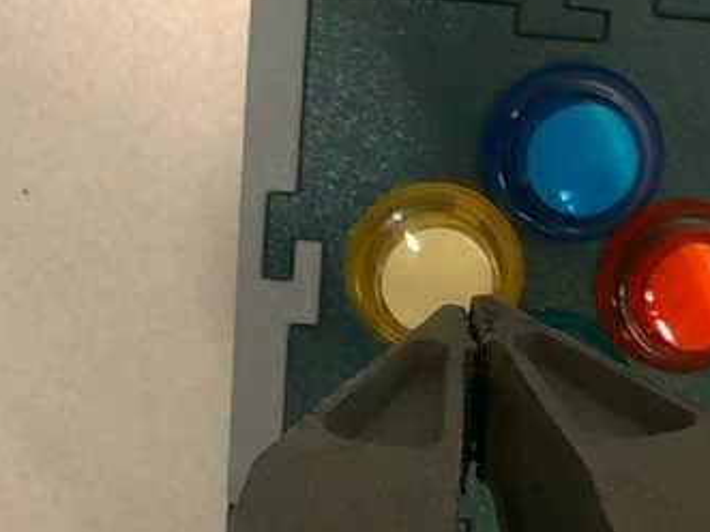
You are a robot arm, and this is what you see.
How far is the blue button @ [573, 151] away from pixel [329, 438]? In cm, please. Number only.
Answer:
8.7
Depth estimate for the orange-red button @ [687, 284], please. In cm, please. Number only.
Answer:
16.1
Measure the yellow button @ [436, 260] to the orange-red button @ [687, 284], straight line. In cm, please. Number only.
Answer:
4.5
